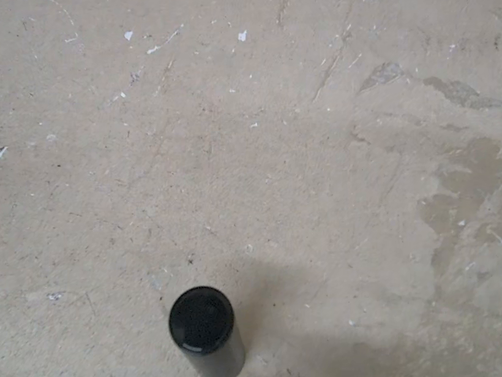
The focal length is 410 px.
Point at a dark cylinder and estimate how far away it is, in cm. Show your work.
Pixel: (204, 334)
Edges: (177, 345), (235, 327)
Size in the image = sqrt((235 - 177)**2 + (345 - 327)**2) = 61 px
True size ~ 1.8 cm
Distance = focal length * true size / size in the image = 410 * 1.8 / 61 = 12.1 cm
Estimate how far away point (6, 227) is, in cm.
19.9
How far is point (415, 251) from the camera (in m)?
0.178
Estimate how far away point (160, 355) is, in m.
0.166
